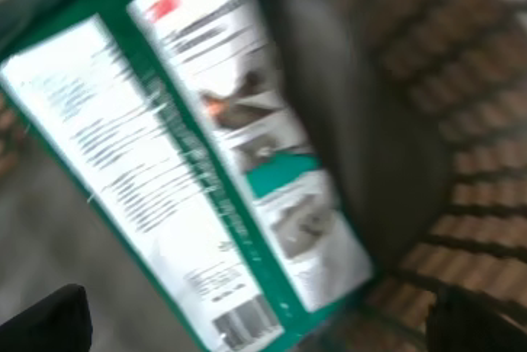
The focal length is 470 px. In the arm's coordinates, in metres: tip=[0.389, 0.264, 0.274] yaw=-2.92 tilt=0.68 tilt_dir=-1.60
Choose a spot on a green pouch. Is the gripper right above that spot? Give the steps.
Green pouch: at (125, 50)
Where the gripper would land: (190, 264)
Gap right in the image ≈ -0.040 m
Gap up in the image ≈ 0.105 m
Image right, in the arm's axes = (cos(yaw), sin(yaw)) = (cos(-2.92), sin(-2.92)) = (-0.976, -0.220)
Image up, in the arm's axes = (-sin(yaw), cos(yaw)) = (0.220, -0.976)
Move = gap right · image right + gap up · image up = -0.040 · (-0.976, -0.220) + 0.105 · (0.220, -0.976) = (0.062, -0.094) m
Goal = tip + move = (0.389, 0.264) + (0.062, -0.094) = (0.451, 0.170) m
Distance to move = √(0.062² + (-0.094)²) = 0.113 m
Lined up (within 0.02 m)? 0.113 ≥ 0.02, so no
